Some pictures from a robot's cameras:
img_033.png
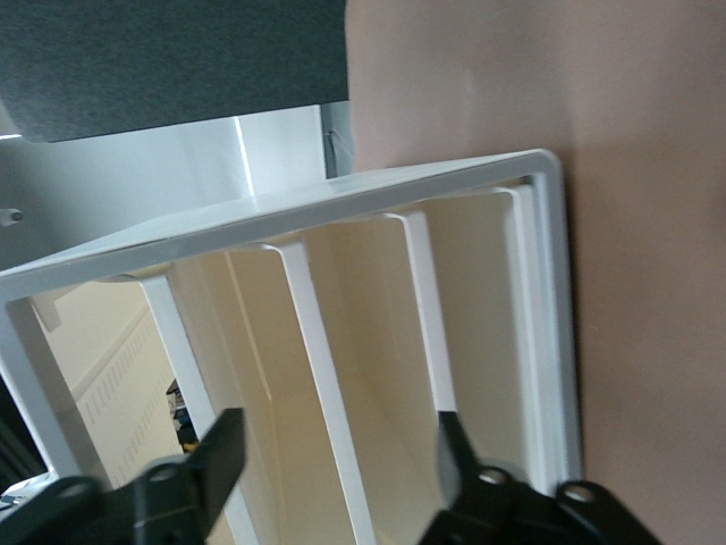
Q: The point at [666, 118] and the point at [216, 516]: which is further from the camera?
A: The point at [666, 118] is deeper.
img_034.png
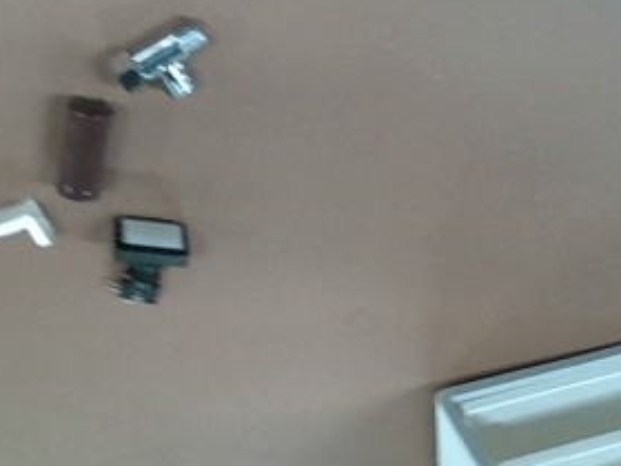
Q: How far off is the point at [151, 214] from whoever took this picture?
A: Roughly 59cm.
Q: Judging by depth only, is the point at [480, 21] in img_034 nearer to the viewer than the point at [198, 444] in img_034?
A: yes
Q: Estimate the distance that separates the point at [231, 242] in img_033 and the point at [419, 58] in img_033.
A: The distance is about 29cm.
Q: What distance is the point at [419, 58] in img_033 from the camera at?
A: 40cm.
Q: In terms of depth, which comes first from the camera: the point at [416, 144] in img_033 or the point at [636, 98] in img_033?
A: The point at [636, 98] in img_033.
